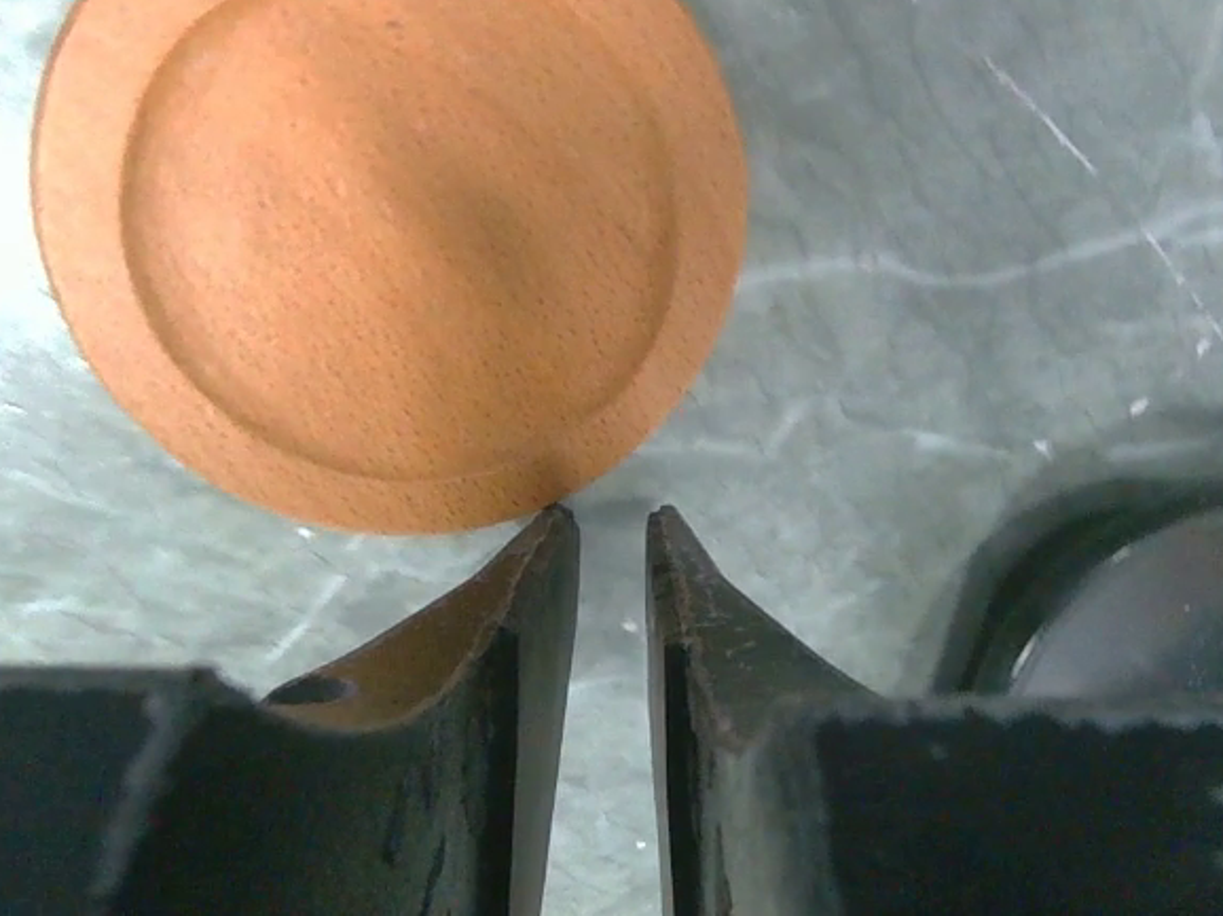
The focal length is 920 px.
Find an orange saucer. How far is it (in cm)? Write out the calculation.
Location: (392, 153)
Opposite edges: (37, 215), (743, 215)
Span in the image = 743 − 37 = 706 px
Physical span ≈ 9.0 cm
Distance from the camera = focal length × physical span ÷ span in the image = 920 × 9.0 ÷ 706 = 11.7 cm
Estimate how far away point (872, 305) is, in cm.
14.9
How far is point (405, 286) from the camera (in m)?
0.12
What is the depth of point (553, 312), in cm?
13.0
